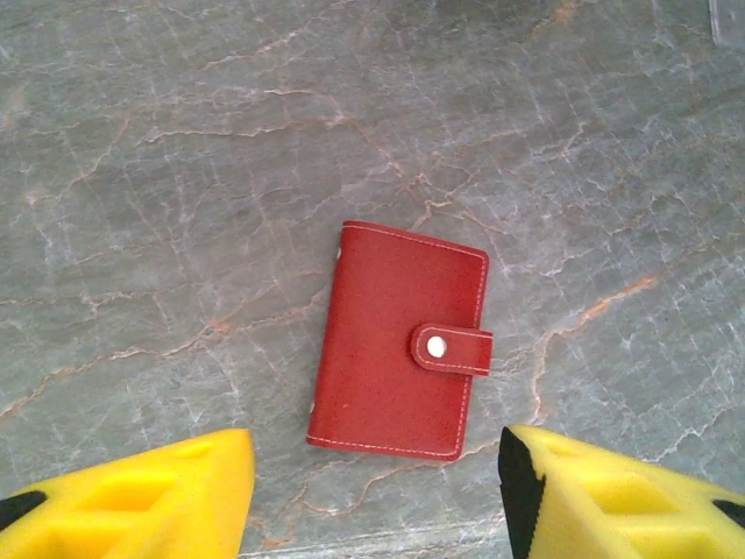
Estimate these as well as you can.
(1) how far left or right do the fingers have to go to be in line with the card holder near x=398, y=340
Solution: 1.2 cm to the right
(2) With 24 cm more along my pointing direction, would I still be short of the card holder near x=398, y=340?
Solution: No
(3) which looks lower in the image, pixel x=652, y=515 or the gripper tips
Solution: Pixel x=652, y=515
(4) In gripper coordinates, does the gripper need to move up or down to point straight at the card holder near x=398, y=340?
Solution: Down
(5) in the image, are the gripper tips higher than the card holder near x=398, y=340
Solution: No
